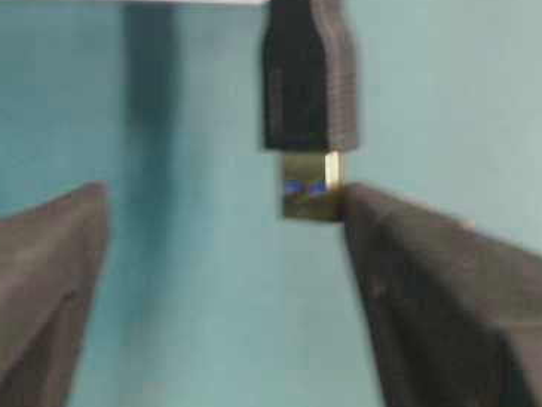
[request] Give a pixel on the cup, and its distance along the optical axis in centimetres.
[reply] Not found.
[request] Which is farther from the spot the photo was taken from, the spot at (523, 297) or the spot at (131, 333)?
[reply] spot at (131, 333)
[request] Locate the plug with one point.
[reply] (308, 88)
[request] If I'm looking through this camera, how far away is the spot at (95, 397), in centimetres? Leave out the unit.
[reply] 19.0
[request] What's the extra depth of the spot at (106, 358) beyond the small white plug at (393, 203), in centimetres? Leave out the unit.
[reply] Not in this picture.
